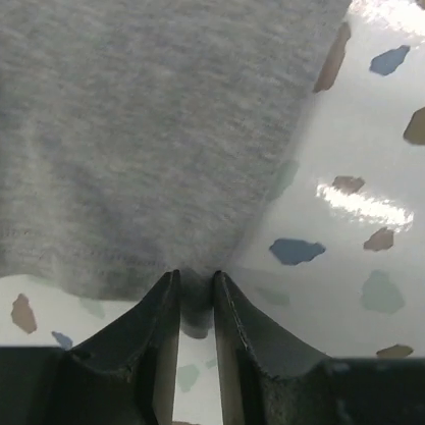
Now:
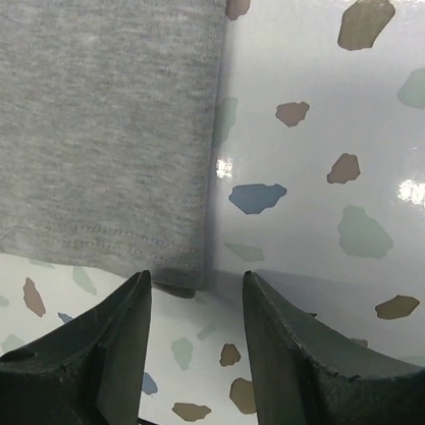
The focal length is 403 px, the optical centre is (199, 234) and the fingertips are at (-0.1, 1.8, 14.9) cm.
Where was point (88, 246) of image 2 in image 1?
[120, 278]
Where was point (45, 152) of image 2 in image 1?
[82, 172]
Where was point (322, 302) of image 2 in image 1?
[333, 341]
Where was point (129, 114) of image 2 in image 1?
[191, 155]
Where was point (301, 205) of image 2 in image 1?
[334, 263]
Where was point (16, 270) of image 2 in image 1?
[9, 285]
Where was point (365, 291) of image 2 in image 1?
[372, 338]
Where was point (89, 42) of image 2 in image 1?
[162, 75]
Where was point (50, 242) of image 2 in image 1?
[78, 271]
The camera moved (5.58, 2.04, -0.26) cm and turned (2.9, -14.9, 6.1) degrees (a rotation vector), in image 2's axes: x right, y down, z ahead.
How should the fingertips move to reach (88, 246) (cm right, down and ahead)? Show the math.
In image 1: (120, 278)
Lens distortion: small
Without the rotation = (120, 278) rotated by (-2.9, 14.9, -6.1) degrees = (232, 301)
Parallax in x = 232 - 88 = 144 px
Pixels from centre = 232 - 199 = 33 px
Depth = (focal length · move right - pixels from centre · move ahead) / parallax = (403 · 5.58 - 33 · (-0.26)) / 144 = (2248.74 - (-8.58)) / 144 = 2257.32 / 144 = 15.7 cm
Right of the camera = (x - centre x) · depth / focal length = (88 - 199) · 15.7 / 403 = -4.3 cm
Down from the camera = (y - centre y) · depth / focal length = (246 - 234) · 15.7 / 403 = 0.5 cm
Offset = (right, down, depth) - fingertips = (-4.3, 0.5, 15.7) - (-0.1, 1.8, 14.9) = (-4.2, -1.3, 0.8) cm
Would the fingertips close on that exact spot? no
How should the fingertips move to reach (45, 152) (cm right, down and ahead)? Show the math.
In image 1: (82, 172)
Lens distortion: small
Without the rotation = (82, 172) rotated by (-2.9, 14.9, -6.1) degrees = (186, 202)
Parallax in x = 186 - 45 = 141 px
Pixels from centre = 186 - 199 = -13 px
Depth = (focal length · move right - pixels from centre · move ahead) / parallax = (403 · 5.58 - (-13) · (-0.26)) / 141 = (2248.74 - 3.38) / 141 = 2245.36 / 141 = 15.9 cm
Right of the camera = (x - centre x) · depth / focal length = (45 - 199) · 15.9 / 403 = -6.1 cm
Down from the camera = (y - centre y) · depth / focal length = (152 - 234) · 15.9 / 403 = -3.2 cm
Offset = (right, down, depth) - fingertips = (-6.1, -3.2, 15.9) - (-0.1, 1.8, 14.9) = (-6.0, -5.0, 1.0) cm
Would the fingertips close on that exact spot? no
